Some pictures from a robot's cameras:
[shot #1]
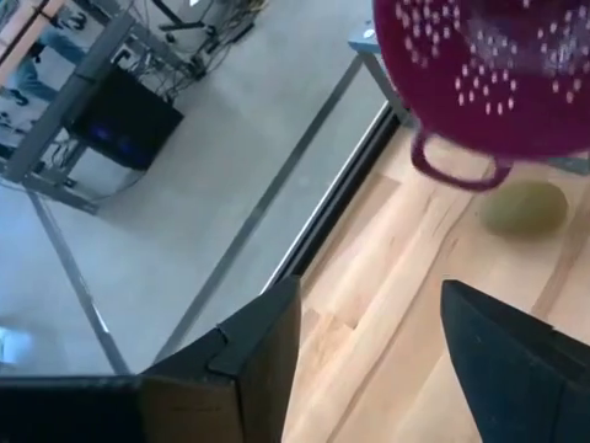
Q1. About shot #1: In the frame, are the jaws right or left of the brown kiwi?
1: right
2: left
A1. 2

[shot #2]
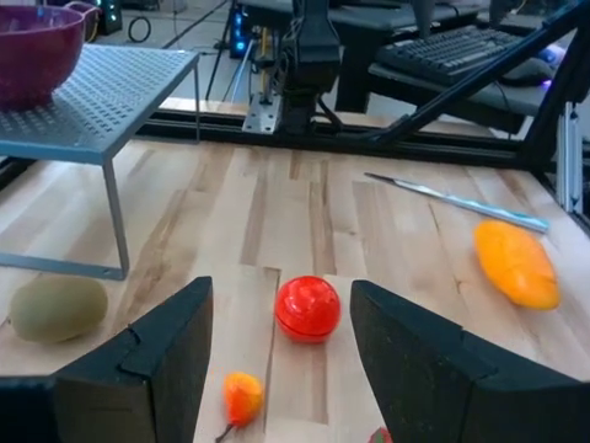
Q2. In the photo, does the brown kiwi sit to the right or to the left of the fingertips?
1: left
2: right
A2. 1

